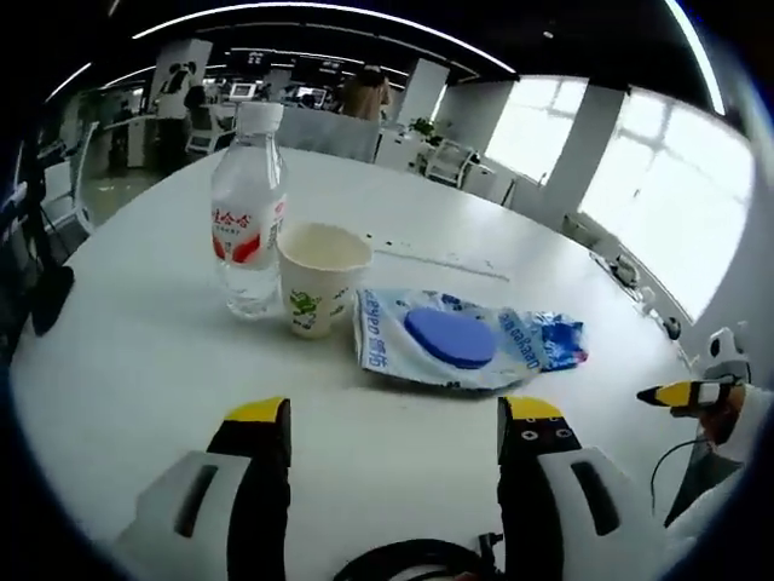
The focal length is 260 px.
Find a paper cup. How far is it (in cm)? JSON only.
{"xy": [319, 277], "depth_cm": 16.7}
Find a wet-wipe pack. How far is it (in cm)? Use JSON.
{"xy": [450, 341], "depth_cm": 23.6}
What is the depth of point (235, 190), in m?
0.133
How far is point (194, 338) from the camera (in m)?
0.166
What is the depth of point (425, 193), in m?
0.716
